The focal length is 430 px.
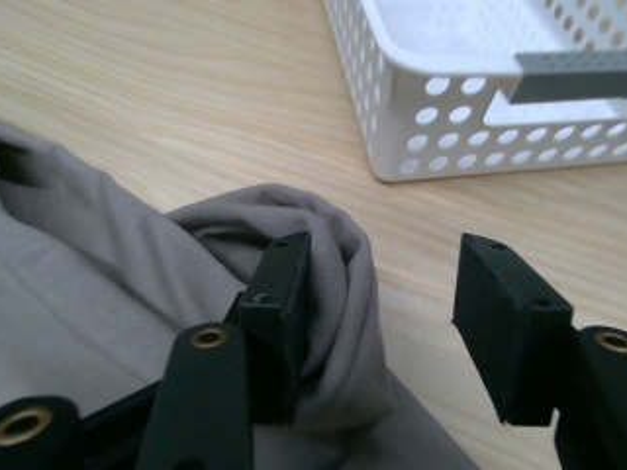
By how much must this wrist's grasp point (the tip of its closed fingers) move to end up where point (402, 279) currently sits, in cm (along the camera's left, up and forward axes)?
(-2.2, -1.2, 6.8)

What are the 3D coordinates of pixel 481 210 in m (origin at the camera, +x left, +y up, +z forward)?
(-0.081, 0.012, 0.200)

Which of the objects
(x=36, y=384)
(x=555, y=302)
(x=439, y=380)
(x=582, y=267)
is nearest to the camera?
(x=555, y=302)

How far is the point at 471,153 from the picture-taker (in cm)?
19.0

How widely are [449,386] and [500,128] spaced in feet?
0.357

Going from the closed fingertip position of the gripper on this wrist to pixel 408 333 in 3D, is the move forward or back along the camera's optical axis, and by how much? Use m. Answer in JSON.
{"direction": "forward", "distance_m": 0.055}

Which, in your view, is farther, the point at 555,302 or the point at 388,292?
the point at 388,292

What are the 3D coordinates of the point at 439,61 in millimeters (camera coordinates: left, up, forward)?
(-43, 59, 142)

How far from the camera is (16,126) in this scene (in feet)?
0.722

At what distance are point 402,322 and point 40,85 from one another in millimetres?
227

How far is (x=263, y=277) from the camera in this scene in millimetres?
81

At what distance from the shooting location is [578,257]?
0.187m

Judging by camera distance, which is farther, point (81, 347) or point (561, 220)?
point (561, 220)

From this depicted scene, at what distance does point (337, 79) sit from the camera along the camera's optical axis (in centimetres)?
25.1

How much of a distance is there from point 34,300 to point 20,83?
0.157m

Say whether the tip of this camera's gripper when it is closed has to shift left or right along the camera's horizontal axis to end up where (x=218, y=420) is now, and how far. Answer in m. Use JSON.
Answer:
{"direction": "left", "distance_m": 0.028}

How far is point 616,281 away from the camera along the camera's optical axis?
7.10 inches

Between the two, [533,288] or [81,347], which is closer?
[533,288]

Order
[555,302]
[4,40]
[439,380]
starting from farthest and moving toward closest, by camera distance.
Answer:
[4,40]
[439,380]
[555,302]

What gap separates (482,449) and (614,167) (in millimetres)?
170

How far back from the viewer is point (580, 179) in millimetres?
213

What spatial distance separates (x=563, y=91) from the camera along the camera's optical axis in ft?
0.483

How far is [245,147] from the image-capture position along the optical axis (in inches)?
8.57

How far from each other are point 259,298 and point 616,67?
15.1 centimetres

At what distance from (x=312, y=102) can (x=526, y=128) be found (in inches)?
4.46

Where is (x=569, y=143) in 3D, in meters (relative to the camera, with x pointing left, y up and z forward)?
(-0.122, 0.043, 0.194)

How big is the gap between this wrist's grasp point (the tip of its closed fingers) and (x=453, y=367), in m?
0.075
